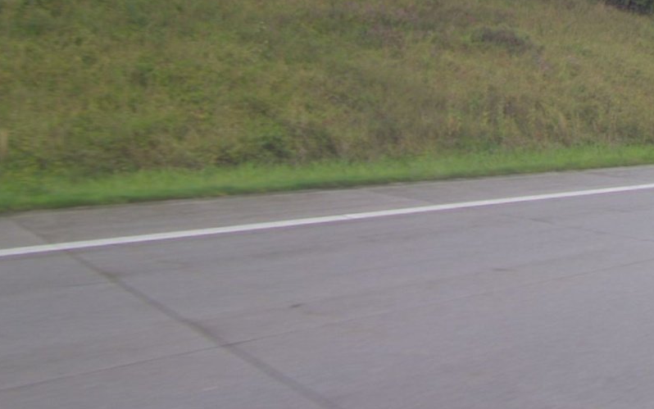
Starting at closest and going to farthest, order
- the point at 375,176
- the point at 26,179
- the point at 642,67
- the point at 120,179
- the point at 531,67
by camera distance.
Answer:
the point at 26,179 < the point at 120,179 < the point at 375,176 < the point at 531,67 < the point at 642,67

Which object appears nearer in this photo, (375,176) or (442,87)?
(375,176)

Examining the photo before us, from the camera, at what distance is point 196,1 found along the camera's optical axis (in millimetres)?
22622

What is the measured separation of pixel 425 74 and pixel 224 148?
26.3 ft

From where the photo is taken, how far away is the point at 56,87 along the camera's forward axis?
1698 centimetres

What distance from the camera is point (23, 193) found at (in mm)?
11523

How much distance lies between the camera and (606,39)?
29988 millimetres

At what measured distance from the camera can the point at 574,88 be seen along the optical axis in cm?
2363

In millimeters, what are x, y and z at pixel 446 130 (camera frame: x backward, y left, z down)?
(-19556, -2889, -1682)

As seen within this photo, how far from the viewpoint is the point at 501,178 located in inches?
561

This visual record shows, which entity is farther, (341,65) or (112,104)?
(341,65)

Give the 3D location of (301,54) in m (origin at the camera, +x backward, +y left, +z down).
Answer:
(-21.73, 0.66, -3.81)

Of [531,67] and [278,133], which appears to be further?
[531,67]

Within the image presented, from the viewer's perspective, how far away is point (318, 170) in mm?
14769

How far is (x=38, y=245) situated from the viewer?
846 cm

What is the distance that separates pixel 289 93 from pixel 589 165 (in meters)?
6.96

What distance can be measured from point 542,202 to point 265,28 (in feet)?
41.6

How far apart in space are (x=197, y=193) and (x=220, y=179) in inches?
62.5

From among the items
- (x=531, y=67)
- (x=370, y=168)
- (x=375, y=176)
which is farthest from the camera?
(x=531, y=67)

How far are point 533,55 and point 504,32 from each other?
4.75ft

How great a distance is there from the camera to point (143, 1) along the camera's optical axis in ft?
70.5

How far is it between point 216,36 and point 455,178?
898cm

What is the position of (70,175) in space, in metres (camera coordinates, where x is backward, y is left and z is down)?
(-14.28, 4.11, -0.50)
